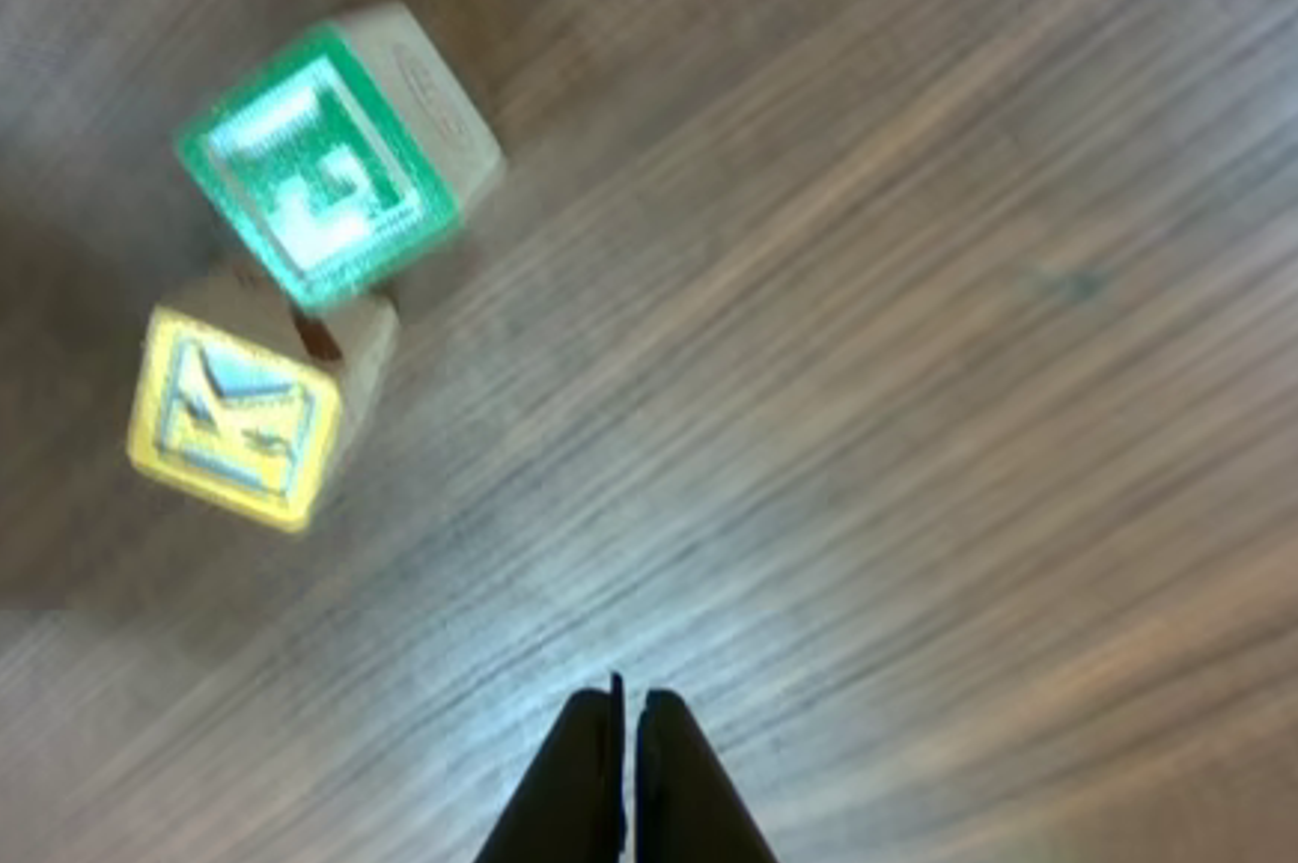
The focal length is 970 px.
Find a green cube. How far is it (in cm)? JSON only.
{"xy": [343, 159], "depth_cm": 12.8}
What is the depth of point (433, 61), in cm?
14.6
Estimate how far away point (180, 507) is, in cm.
19.5
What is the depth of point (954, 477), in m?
0.175
